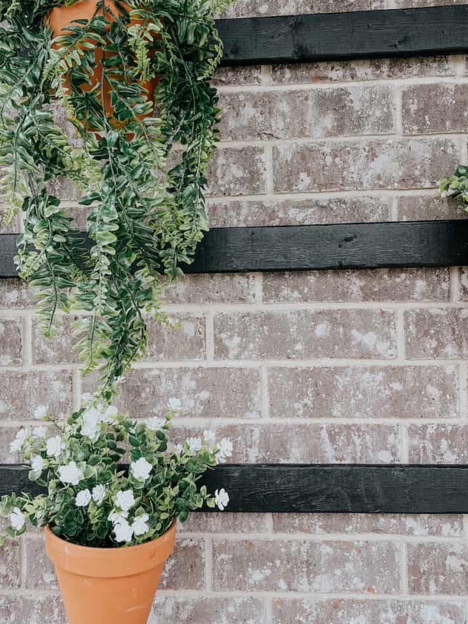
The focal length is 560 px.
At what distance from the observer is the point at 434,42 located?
1.04 meters

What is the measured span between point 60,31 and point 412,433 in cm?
95

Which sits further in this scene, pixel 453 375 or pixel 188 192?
pixel 453 375

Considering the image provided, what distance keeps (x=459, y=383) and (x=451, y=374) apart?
2 centimetres

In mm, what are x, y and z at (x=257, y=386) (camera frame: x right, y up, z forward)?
(46, -145, 1100)

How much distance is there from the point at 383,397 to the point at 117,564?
56 cm

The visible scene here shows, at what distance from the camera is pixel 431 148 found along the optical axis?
42.4 inches

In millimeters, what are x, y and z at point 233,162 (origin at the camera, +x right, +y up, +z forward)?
(-1, 296, 1088)

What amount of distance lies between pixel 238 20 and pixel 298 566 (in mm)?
1052

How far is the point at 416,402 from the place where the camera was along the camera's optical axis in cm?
109

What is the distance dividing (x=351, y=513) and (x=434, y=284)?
47cm

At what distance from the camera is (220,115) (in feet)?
3.49

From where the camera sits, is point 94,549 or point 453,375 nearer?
point 94,549

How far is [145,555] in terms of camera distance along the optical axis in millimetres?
892

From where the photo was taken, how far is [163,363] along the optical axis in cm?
111

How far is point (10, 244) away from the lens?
3.51ft

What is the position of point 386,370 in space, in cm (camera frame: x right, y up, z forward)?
(30, -11, 109)

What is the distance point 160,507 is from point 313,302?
0.47 metres

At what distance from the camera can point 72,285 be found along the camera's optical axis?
2.84 feet

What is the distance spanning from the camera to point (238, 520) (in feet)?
3.61

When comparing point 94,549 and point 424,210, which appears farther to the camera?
point 424,210
